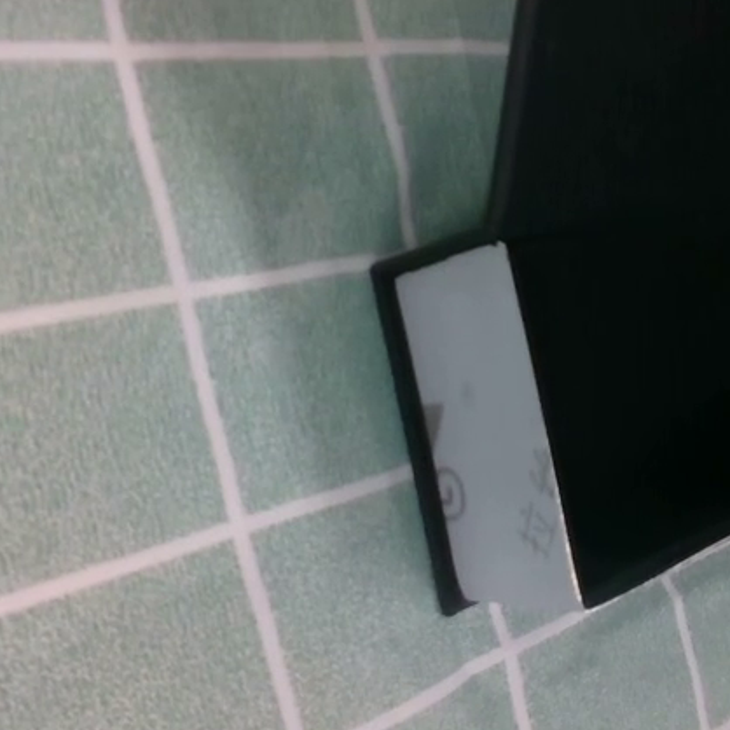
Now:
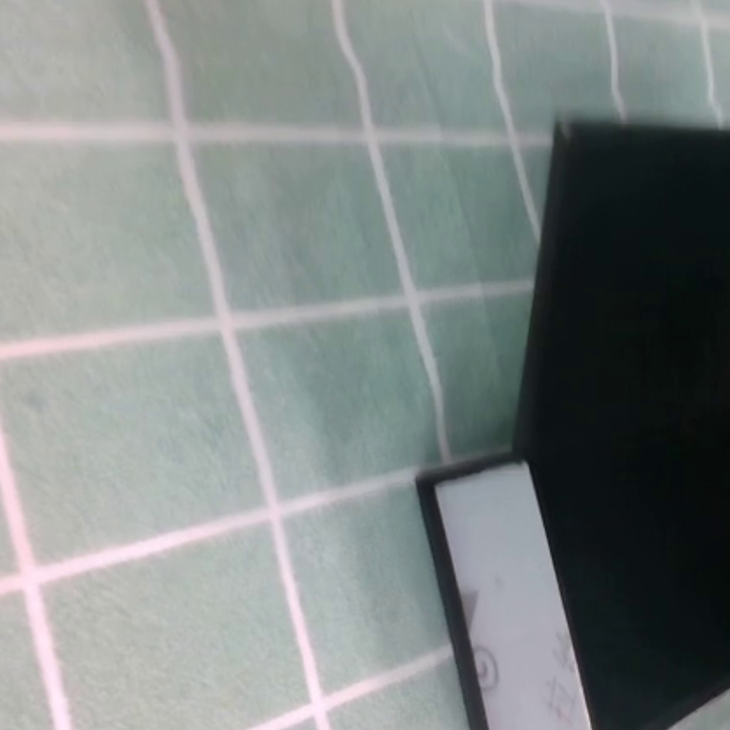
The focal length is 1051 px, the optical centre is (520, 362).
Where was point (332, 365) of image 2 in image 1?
[265, 120]
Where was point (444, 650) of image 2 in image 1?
[401, 471]
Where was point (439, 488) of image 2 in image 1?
[399, 280]
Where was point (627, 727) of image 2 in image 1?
[619, 563]
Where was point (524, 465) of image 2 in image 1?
[501, 248]
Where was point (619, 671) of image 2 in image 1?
[607, 500]
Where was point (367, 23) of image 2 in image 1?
out of view
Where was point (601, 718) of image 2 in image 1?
[582, 553]
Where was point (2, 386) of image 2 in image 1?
out of view
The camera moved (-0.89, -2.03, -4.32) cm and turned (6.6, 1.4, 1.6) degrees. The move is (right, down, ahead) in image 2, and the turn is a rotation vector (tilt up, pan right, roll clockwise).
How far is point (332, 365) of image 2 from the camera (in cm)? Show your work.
Match in image 1: (265, 120)
Lens distortion: small
Without the rotation = (265, 120) rotated by (-6.6, -1.4, -1.6) degrees = (238, 251)
Shift in y = 251 − 365 = -114 px
Pixels from centre = 251 − 362 = -111 px
Depth = (focal length × move down − pixels from centre × move ahead) / shift = (1051 × (-2.03) − (-111) × (-4.32)) / (-114) = (-2133.53 − 479.52) / (-114) = -2613.05 / (-114) = 22.9 cm
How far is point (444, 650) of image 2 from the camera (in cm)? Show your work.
Match in image 1: (401, 471)
Lens distortion: small
Without the rotation = (401, 471) rotated by (-6.6, -1.4, -1.6) degrees = (377, 600)
Shift in x = 377 − 444 = -67 px
Pixels from centre = 377 − 520 = -143 px
Depth = (focal length × move right − pixels from centre × move ahead) / shift = (1051 × (-0.89) − (-143) × (-4.32)) / (-67) = (-935.39 − 617.76) / (-67) = -1553.15 / (-67) = 23.2 cm
